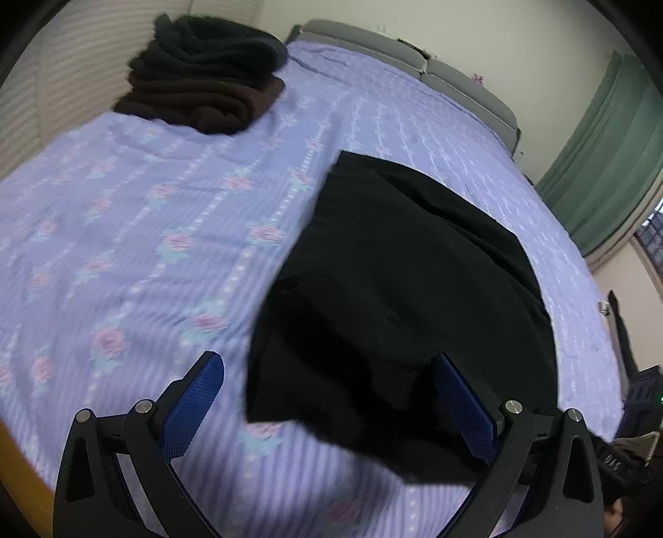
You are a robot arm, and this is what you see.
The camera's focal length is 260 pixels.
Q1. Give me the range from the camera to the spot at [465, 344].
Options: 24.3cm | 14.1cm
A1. 14.1cm

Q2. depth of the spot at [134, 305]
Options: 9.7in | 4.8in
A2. 4.8in

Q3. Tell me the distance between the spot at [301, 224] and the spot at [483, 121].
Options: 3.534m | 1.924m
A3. 1.924m

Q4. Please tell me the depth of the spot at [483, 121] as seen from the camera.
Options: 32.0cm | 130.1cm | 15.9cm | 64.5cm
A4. 130.1cm

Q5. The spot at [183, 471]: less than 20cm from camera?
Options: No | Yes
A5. Yes

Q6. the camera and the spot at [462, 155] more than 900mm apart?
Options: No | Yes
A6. No

